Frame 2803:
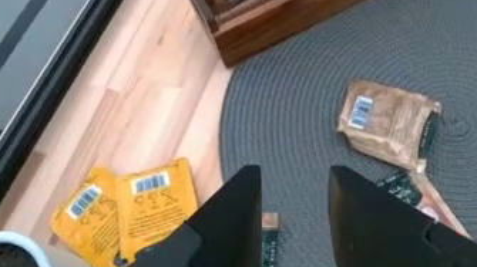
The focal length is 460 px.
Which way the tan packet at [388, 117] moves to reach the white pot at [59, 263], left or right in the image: left.
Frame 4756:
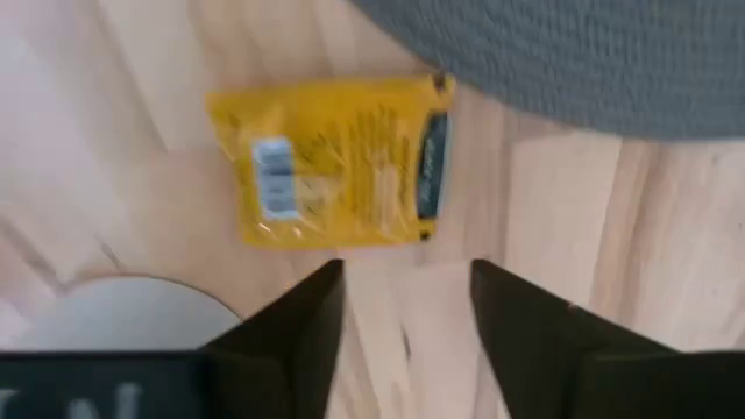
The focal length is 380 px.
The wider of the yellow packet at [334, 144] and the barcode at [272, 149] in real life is the yellow packet.
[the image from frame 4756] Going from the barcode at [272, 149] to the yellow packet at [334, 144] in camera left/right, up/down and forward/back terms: 20 millimetres to the right, 2 millimetres up and 1 millimetre forward.
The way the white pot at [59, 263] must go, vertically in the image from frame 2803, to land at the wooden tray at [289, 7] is up.
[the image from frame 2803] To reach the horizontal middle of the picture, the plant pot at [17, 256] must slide right.
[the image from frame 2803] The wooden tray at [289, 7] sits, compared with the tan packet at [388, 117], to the left in the photo.
